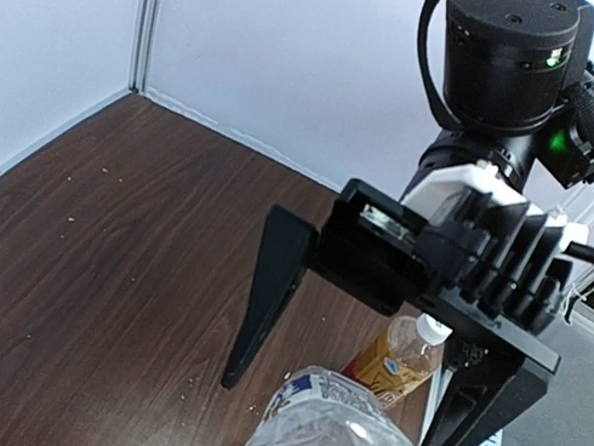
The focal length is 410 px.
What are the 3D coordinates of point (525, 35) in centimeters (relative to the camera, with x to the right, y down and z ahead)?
(8.1, -7.0, 12.2)

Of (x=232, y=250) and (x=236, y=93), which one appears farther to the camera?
(x=236, y=93)

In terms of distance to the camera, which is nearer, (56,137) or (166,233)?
(166,233)

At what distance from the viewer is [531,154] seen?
0.20 metres

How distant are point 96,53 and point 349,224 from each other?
0.68 meters

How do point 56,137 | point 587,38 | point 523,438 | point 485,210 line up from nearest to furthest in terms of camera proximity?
point 485,210 → point 587,38 → point 523,438 → point 56,137

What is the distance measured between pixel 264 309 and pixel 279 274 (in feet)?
0.05

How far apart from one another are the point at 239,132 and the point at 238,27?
21.4cm

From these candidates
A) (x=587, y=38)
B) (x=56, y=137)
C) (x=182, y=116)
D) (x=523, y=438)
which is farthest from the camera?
(x=182, y=116)

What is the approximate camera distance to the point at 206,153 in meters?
0.69

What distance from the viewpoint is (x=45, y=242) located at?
18.50 inches

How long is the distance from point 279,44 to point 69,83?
37.2 centimetres

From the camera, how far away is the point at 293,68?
0.68 m

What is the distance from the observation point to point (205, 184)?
63.3 centimetres

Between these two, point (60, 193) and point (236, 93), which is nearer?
point (60, 193)

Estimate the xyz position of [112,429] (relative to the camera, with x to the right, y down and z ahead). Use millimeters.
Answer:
(-190, 203, 346)

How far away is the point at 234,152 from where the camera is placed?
0.72 m

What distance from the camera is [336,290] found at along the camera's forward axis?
0.56 m

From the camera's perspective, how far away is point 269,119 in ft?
2.47

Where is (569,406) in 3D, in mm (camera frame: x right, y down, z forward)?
(453, 301, 525)

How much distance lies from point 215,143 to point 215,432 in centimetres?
49.5

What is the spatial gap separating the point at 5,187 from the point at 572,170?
0.67 meters

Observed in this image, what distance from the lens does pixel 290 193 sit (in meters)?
0.68
